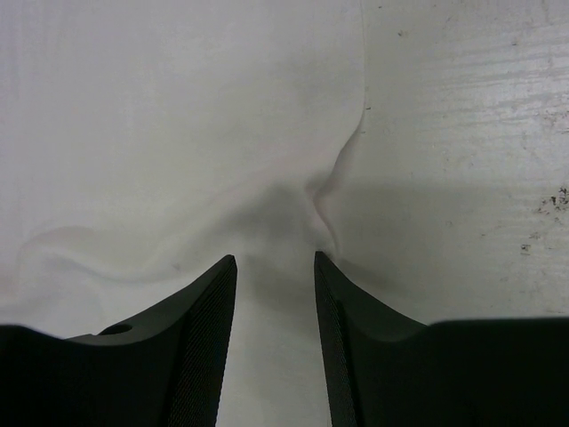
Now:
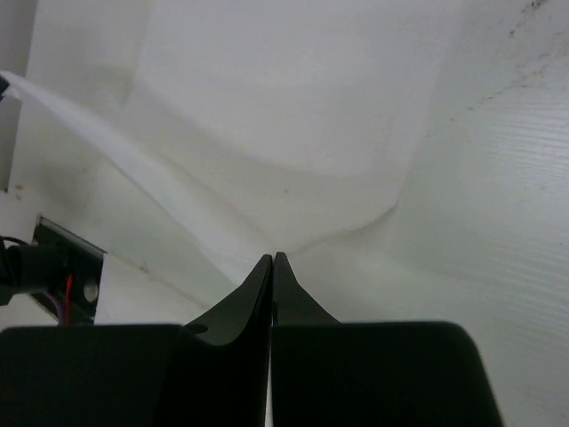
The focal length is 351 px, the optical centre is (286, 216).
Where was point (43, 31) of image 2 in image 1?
out of view
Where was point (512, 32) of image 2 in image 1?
[524, 251]
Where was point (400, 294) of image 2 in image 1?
out of view
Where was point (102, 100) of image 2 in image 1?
out of view
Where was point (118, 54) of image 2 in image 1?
out of view
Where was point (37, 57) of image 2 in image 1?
out of view
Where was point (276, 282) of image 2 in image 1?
on the gripper
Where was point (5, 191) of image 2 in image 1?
out of view
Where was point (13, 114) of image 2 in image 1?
out of view
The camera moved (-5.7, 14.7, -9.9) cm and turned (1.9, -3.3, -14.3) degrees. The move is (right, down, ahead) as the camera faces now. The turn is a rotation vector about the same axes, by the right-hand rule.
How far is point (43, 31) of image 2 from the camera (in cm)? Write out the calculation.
Same point in image 1: out of view, so can't triangulate
Estimated depth ≈ 56.0 cm
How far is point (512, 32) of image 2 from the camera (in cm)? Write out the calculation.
Same point in image 1: (524, 251)
Lens distortion: small
Corrected for the turn = (524, 251) rotated by (-1.9, 3.3, 14.3) degrees = (538, 328)
Disparity in y = 328 − 32 = 296 px
Pixels from centre = 328 − 216 = 112 px
Depth = (focal length × move down − pixels from centre × move ahead) / disparity = (351 × 14.7 − 112 × (-9.9)) / 296 = (5159.7 − (-1108.8)) / 296 = 6268.5 / 296 = 21.2 cm
